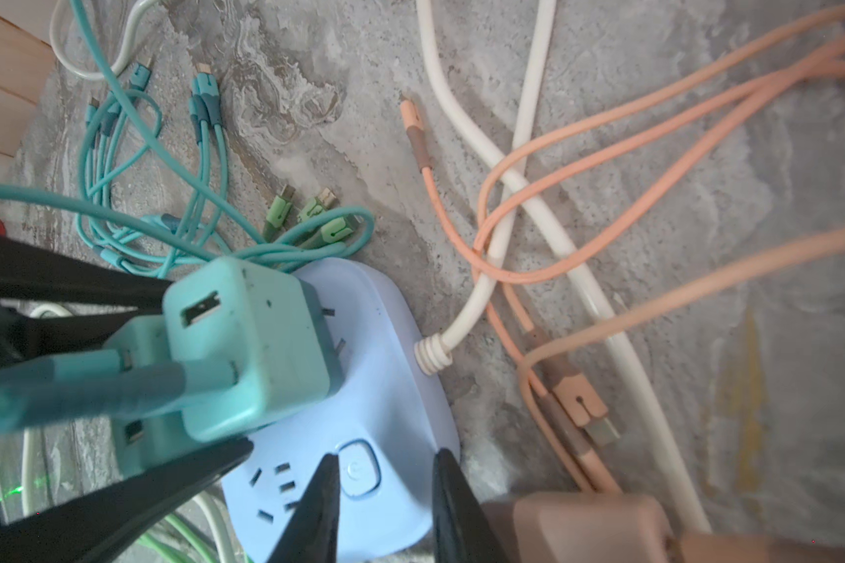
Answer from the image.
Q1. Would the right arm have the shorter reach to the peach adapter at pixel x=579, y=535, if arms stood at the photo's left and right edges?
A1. Yes

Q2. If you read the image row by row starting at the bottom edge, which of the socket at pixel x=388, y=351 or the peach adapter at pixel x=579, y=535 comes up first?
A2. The peach adapter

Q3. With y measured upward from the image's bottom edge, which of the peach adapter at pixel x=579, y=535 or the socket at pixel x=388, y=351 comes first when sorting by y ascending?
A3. The peach adapter

